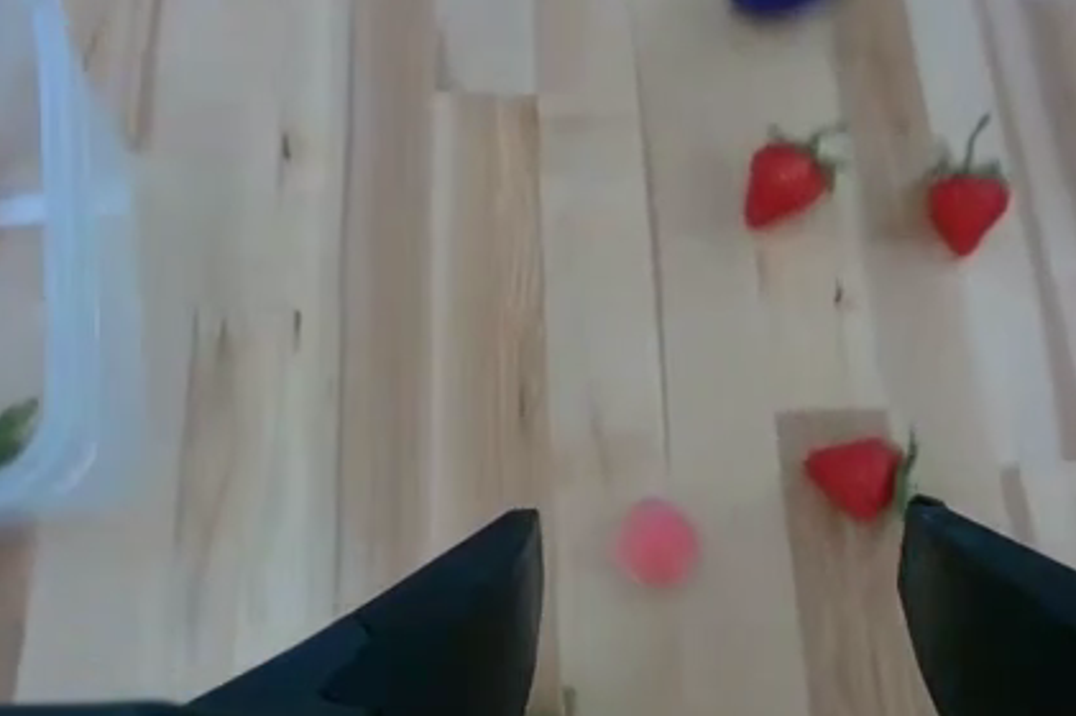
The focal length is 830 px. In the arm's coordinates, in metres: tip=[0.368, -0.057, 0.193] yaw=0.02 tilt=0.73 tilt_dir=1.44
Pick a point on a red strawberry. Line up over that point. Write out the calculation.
Red strawberry: pixel (793, 172)
Spot straight below the gripper: (597, 655)
Gap right in the picture: about 0.072 m
Gap up in the picture: about 0.182 m
Picture right, in the arm's axes = (cos(yaw), sin(yaw)) = (cos(0.02), sin(0.02)) = (1.000, 0.020)
Picture up, in the arm's axes = (-sin(yaw), cos(yaw)) = (-0.020, 1.000)
Move = gap right * picture right + gap up * picture up = 0.072 * (1.000, 0.020) + 0.182 * (-0.020, 1.000) = (0.068, 0.183) m
Target = tip + move = (0.368, -0.057) + (0.068, 0.183) = (0.436, 0.126) m
Length of the move = sqrt(0.068^2 + 0.183^2) = 0.195 m
Lined up to begin with (within 0.02 m)? 0.195 >= 0.02, so no
